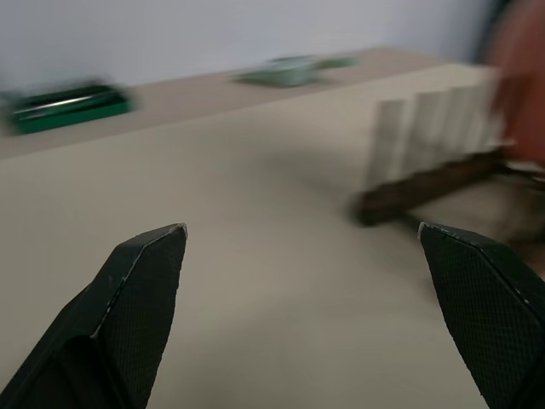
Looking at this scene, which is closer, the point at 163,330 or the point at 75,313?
the point at 75,313

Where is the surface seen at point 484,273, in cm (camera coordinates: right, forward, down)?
(4.5, 7.1, 1.4)

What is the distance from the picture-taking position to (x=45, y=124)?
0.424 meters

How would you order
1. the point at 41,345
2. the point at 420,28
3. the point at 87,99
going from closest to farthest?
the point at 41,345 → the point at 87,99 → the point at 420,28

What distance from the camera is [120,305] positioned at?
6.2 cm

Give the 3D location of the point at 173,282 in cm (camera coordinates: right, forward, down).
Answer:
(-2.6, 8.8, 2.0)

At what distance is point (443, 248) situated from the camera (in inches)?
3.50

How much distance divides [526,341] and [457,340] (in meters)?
0.023

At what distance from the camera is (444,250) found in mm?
88

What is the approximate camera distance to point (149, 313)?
72 mm

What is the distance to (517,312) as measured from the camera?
6.2 centimetres

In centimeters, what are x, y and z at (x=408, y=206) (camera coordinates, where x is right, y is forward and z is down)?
(10.5, 26.0, 0.0)

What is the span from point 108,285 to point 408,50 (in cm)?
87.7

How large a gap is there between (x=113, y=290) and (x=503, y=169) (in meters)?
0.362

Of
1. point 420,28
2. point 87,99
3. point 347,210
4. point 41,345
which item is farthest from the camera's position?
point 420,28

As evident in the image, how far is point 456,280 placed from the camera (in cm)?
8.2

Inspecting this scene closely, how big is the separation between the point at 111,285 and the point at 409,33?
0.955 meters

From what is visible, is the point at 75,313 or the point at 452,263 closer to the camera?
the point at 75,313

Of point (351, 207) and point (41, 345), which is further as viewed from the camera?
point (351, 207)

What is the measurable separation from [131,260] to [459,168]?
31.0 centimetres

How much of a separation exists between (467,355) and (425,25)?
3.159 ft

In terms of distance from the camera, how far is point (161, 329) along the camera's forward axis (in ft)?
0.256

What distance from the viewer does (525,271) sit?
0.067 metres
